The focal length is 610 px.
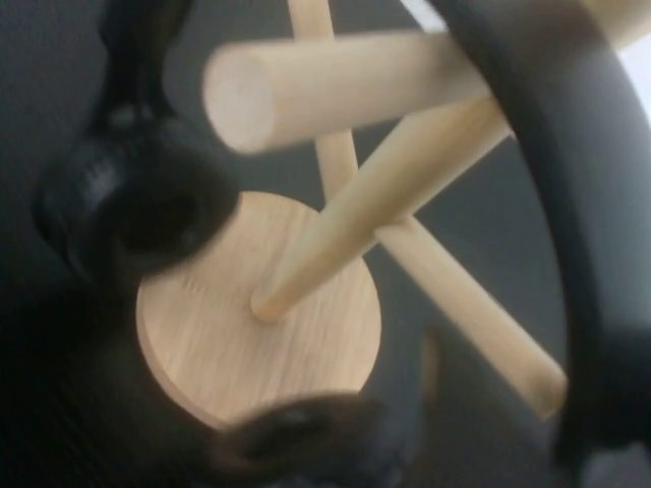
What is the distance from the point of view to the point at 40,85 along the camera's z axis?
26.1cm

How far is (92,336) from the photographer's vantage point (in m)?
0.22

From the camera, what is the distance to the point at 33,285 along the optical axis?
0.720ft

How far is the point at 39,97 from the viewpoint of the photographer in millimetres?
258

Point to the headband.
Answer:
[571, 192]

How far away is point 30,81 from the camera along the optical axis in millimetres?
260

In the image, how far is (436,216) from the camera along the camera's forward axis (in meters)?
0.35

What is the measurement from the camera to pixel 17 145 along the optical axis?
243mm

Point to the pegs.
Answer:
[345, 82]
